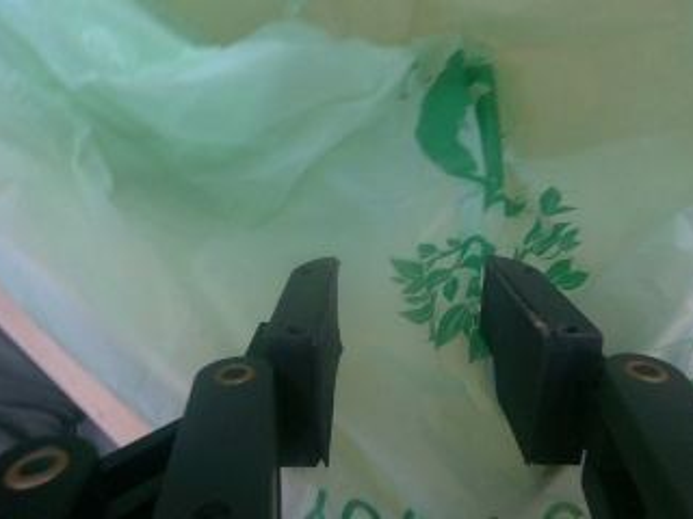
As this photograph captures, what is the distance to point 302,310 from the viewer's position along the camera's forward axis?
0.084m

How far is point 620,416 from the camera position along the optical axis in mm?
60

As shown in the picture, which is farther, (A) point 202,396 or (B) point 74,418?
(B) point 74,418

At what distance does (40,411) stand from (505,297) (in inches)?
13.94

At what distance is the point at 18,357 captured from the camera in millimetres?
327

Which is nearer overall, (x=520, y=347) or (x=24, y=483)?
(x=24, y=483)

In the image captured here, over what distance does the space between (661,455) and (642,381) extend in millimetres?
16

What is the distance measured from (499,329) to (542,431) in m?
0.024

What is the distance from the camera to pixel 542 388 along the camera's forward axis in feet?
0.239

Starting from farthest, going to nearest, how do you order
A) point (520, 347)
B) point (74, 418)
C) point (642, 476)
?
point (74, 418)
point (520, 347)
point (642, 476)

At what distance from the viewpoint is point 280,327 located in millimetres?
77

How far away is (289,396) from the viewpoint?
0.246 ft

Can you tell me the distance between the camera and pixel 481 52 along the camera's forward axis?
0.189 metres

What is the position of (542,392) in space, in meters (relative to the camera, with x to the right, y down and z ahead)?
(0.031, 0.021, 0.073)

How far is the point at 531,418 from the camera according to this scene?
0.076m

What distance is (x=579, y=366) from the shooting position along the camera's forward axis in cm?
7.1

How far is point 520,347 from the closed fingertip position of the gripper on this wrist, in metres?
0.036

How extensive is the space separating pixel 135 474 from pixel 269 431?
2.1 cm

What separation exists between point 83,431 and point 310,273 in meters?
0.324

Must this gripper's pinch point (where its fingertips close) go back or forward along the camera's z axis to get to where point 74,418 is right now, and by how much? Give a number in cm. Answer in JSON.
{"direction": "forward", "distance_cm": 23.4}

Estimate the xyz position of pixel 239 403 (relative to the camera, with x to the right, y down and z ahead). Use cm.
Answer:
(-1.4, 1.9, 6.3)

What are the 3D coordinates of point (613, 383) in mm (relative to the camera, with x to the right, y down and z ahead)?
(38, 18, 64)

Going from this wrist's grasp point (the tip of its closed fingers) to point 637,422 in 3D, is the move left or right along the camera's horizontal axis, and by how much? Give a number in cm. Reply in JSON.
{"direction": "right", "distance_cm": 2.2}

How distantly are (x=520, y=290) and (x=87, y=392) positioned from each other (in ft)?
0.822

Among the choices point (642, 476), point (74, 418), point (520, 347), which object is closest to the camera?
point (642, 476)

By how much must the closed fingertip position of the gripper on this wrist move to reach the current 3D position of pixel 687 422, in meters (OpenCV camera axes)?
(0.028, 0.013, -0.056)

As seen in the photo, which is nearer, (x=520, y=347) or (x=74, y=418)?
(x=520, y=347)
